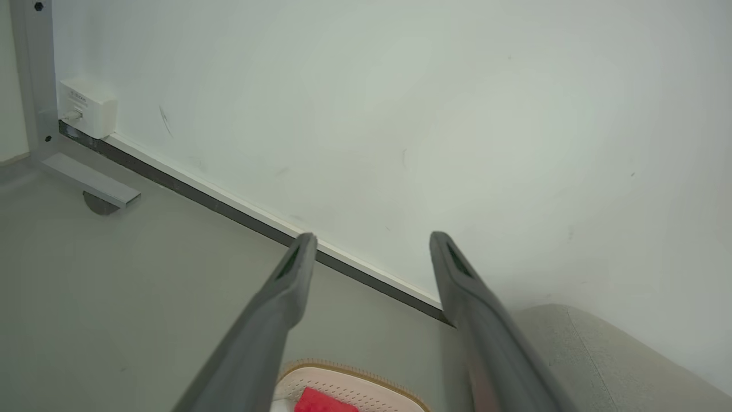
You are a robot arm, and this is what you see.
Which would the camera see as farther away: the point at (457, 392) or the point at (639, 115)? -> The point at (457, 392)
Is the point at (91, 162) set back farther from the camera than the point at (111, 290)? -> Yes
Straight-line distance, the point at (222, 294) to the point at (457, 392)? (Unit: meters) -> Roughly 0.620 m
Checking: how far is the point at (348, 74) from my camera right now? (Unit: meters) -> Roughly 0.503 m
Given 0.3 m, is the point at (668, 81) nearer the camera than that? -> No
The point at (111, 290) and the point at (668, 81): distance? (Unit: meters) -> Roughly 1.033 m
